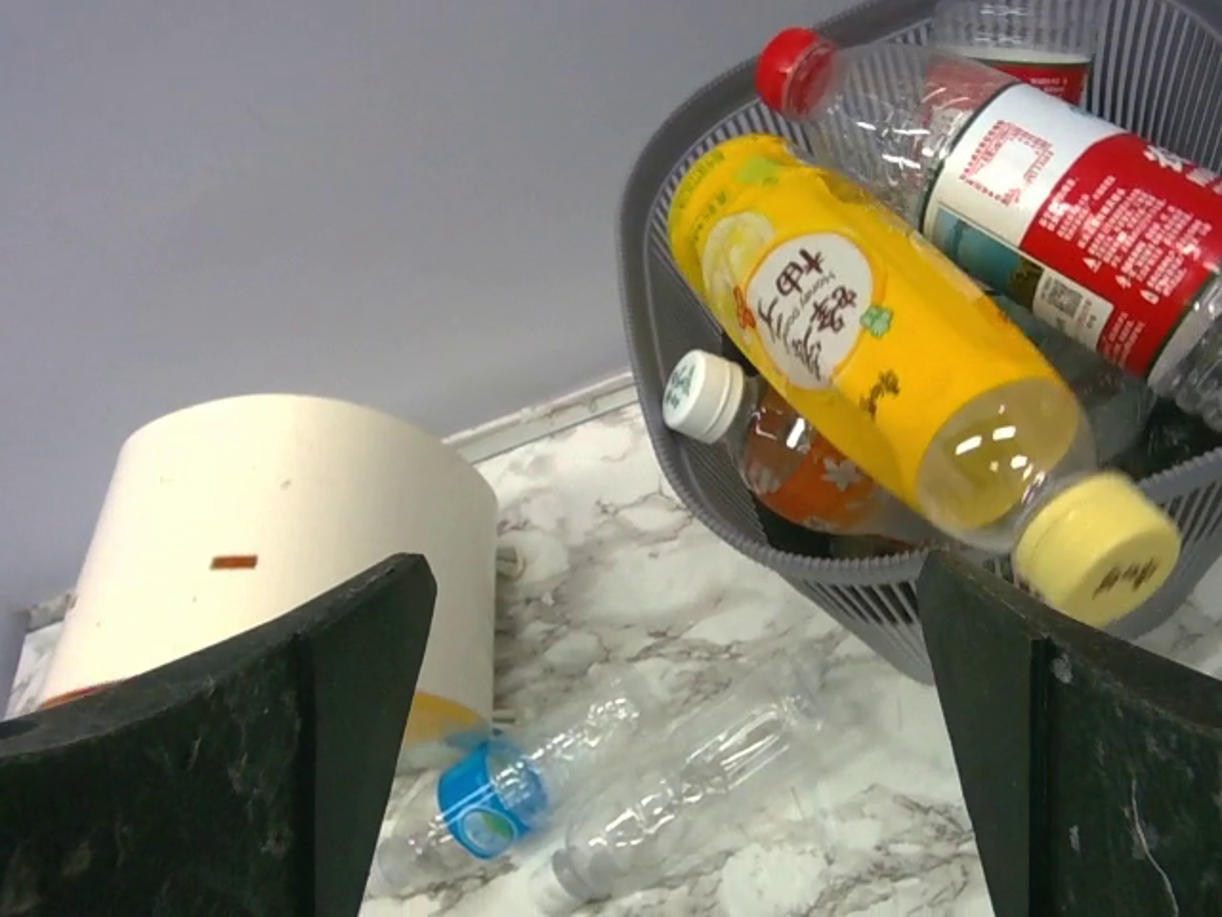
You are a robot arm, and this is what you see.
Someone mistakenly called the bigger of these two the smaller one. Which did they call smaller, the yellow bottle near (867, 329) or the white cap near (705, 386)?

the yellow bottle

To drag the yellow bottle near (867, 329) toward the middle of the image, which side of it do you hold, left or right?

left

